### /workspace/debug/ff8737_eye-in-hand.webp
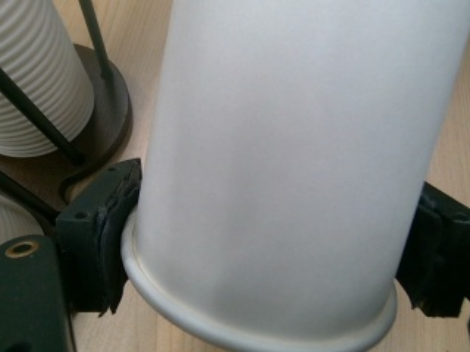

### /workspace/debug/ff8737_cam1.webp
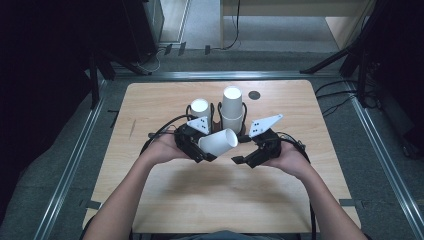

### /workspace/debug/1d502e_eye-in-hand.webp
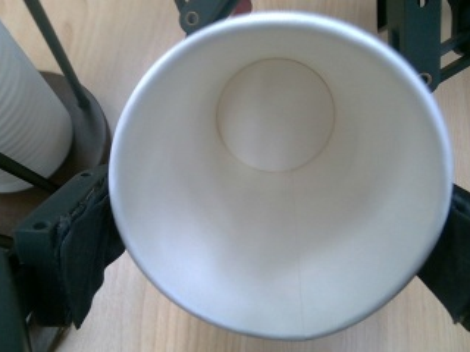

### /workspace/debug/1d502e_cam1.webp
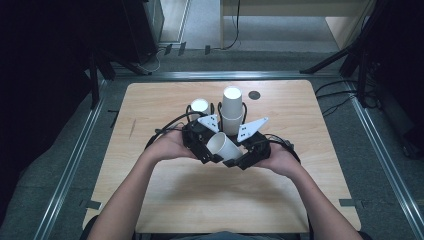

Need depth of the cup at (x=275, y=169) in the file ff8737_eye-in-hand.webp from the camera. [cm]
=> 4.7 cm.
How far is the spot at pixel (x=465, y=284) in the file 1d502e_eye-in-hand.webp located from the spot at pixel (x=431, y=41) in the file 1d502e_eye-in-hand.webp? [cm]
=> 6.3 cm.
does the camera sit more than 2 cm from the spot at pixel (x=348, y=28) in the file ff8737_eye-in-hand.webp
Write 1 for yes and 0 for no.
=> 1
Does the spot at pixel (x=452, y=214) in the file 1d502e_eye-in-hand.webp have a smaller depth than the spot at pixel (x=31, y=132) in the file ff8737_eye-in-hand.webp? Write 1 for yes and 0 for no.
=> 1
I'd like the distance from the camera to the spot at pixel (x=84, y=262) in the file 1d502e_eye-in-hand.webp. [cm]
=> 7.1 cm.
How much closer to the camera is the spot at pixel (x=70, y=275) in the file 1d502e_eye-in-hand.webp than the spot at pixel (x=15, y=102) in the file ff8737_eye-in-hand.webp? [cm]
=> 6.0 cm.
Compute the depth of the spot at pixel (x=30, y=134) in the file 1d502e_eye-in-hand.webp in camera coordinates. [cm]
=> 16.3 cm.
